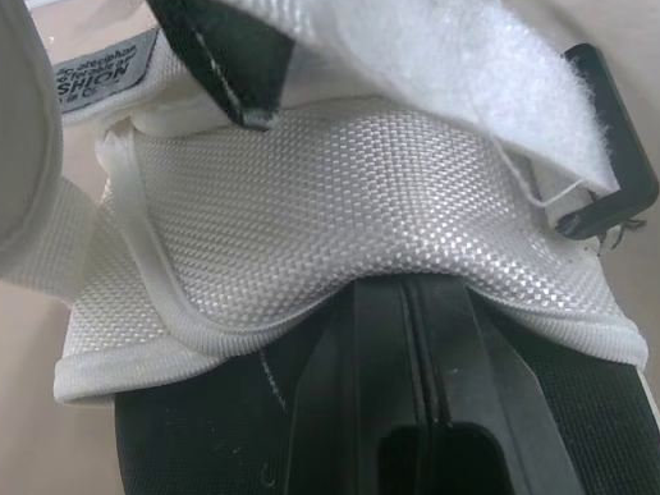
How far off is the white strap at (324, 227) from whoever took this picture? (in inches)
3.1 inches or so.
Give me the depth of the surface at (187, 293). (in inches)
3.4 inches.
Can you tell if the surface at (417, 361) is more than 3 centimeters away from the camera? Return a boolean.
true
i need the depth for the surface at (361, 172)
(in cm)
About 8.1 centimeters.
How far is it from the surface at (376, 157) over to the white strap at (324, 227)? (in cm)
That's roughly 1.4 centimeters.
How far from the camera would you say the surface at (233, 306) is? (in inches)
The depth is 3.2 inches.
